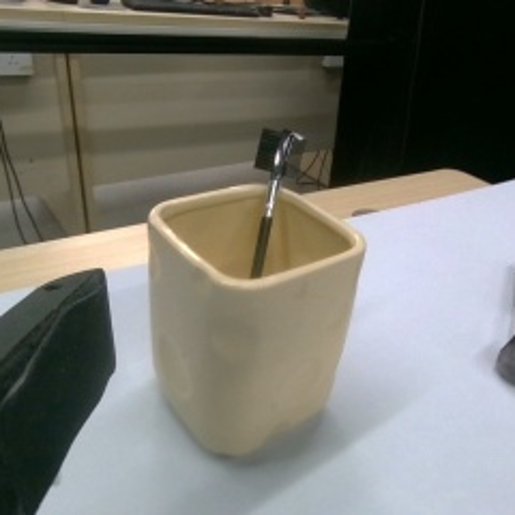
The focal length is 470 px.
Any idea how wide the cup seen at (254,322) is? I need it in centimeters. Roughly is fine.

10 cm

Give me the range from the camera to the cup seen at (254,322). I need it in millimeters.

181 mm

